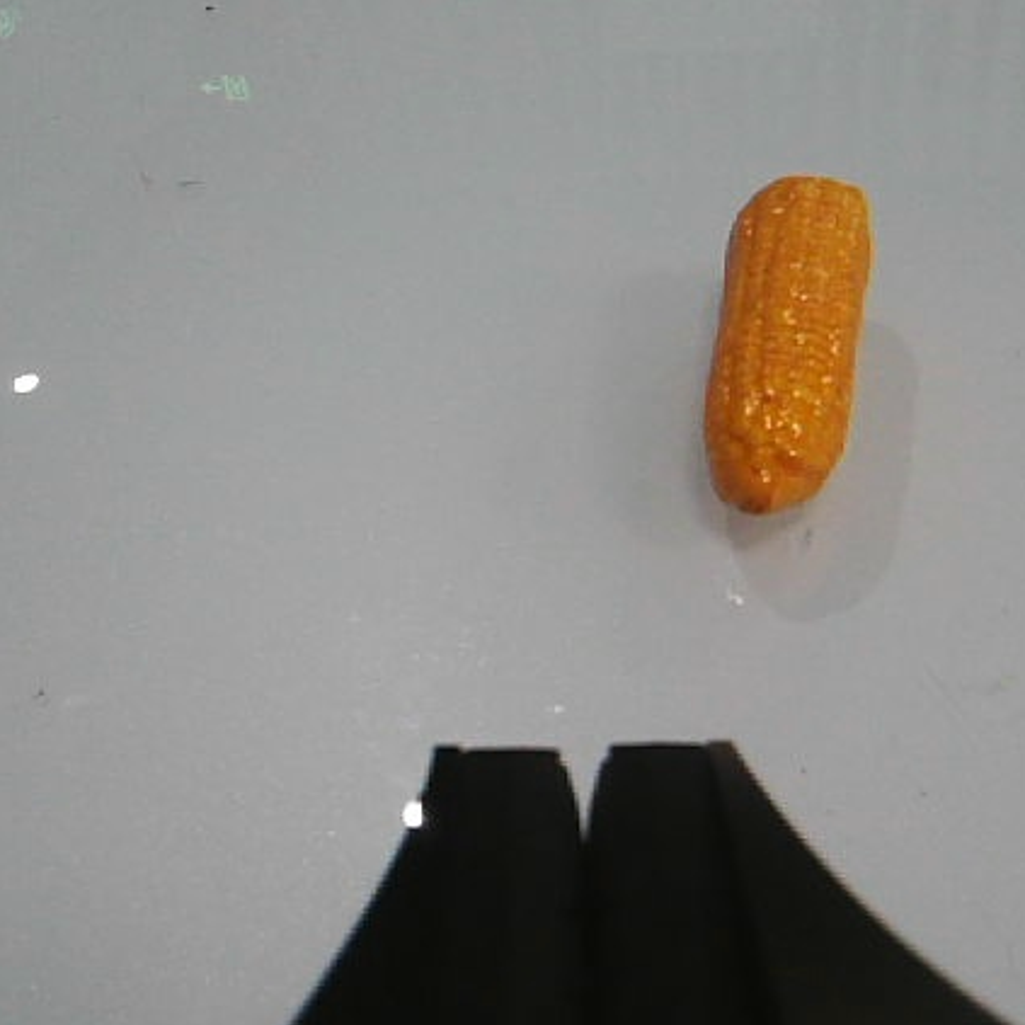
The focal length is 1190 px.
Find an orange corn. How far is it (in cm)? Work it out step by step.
Position in the image: (798, 262)
Endpoints: (718, 336), (853, 353)
Size in pixels = sqrt((853 - 718)**2 + (353 - 336)**2) = 136 px
Actual size ~ 3.6 cm
Distance = focal length * actual size / size in pixels = 1190 * 3.6 / 136 = 31.5 cm
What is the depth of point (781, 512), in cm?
32.4
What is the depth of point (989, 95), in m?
0.492
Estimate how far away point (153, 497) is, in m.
0.353
